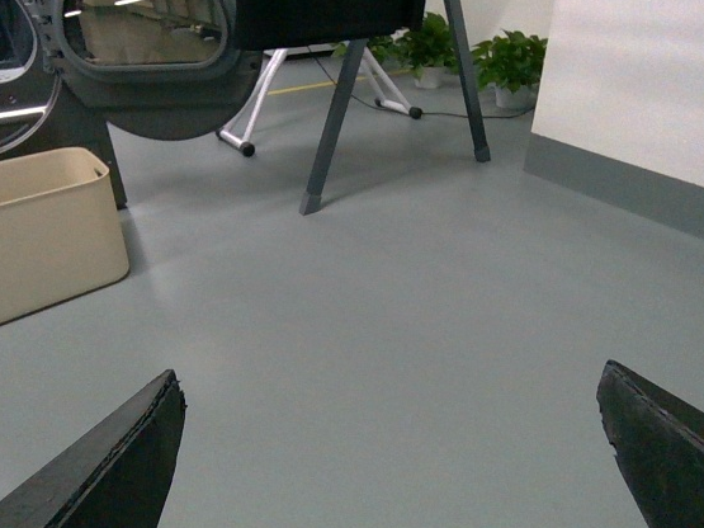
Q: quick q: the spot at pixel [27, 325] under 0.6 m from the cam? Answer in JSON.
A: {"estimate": false}
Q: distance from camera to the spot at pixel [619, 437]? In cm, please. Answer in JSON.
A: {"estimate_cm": 10}
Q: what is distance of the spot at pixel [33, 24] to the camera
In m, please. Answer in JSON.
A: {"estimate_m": 1.07}
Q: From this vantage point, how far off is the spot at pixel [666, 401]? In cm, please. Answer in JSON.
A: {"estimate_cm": 9}
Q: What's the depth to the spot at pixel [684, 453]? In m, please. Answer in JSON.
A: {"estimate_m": 0.08}
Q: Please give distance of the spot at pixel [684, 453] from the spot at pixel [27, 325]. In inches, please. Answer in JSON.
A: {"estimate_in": 43}
